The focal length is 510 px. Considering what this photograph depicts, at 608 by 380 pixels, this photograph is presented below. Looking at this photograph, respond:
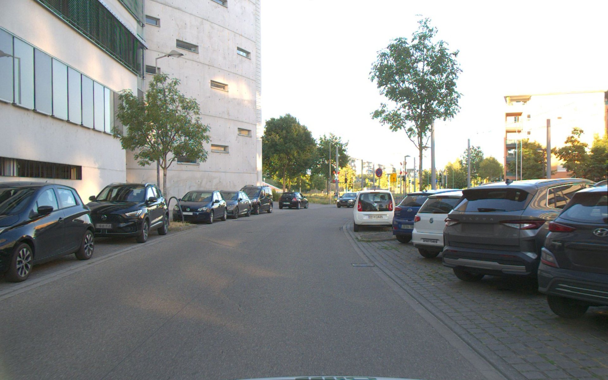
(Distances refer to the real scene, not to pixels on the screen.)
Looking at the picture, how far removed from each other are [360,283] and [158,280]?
11.4 ft

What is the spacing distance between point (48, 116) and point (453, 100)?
15.1 meters

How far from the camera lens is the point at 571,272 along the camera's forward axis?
5.42 m

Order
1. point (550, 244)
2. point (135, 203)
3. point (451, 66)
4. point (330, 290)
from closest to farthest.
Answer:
point (550, 244) → point (330, 290) → point (135, 203) → point (451, 66)

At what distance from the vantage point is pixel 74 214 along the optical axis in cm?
1003

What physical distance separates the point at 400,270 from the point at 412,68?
8996 millimetres

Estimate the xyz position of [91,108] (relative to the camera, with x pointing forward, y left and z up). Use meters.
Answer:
(23.61, 10.03, 3.45)

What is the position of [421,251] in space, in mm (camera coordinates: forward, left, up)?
(11641, -2573, -1393)

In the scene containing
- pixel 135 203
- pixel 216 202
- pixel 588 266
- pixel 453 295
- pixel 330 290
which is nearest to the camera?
pixel 588 266

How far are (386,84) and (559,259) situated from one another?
522 inches

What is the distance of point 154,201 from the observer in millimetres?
15293

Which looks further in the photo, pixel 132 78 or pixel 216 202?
pixel 132 78

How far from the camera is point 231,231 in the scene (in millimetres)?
19109

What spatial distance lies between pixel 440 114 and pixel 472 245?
1050cm

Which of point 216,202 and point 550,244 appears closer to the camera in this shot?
point 550,244

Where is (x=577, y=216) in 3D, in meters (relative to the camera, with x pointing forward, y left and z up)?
(5.57, -2.93, -0.31)

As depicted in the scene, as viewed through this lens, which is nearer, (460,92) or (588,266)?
(588,266)

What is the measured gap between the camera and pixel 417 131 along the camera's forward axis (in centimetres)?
1800

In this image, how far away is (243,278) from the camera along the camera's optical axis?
9065 mm

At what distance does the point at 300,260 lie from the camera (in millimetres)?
11537

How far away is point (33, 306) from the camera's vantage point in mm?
6676

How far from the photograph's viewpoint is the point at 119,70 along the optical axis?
89.7 ft

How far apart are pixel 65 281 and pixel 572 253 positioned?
25.2 feet
